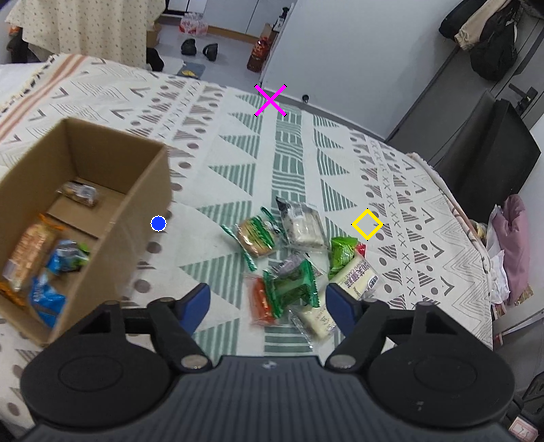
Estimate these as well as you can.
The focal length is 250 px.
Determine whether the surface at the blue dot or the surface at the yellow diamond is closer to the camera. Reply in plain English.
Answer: The surface at the blue dot, it seems.
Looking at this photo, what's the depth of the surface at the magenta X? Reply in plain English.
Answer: Somewhere near 53.5 centimeters.
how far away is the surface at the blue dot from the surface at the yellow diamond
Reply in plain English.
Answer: Straight line: 32.2 centimeters.
